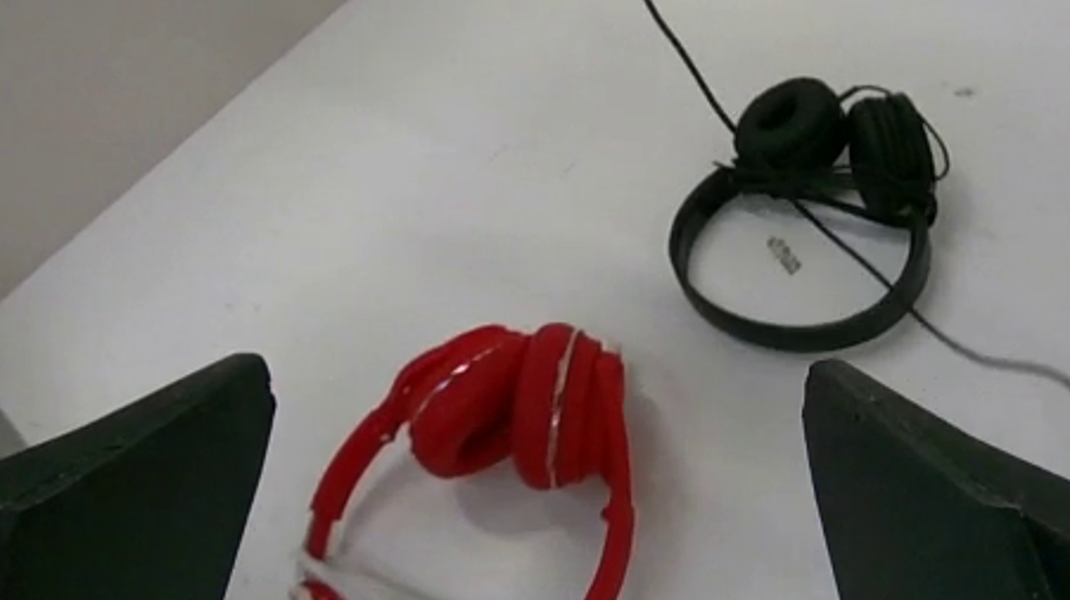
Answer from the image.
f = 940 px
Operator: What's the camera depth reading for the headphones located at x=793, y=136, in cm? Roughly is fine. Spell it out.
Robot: fifty-five centimetres
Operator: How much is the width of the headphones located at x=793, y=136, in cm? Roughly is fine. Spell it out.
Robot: fourteen centimetres
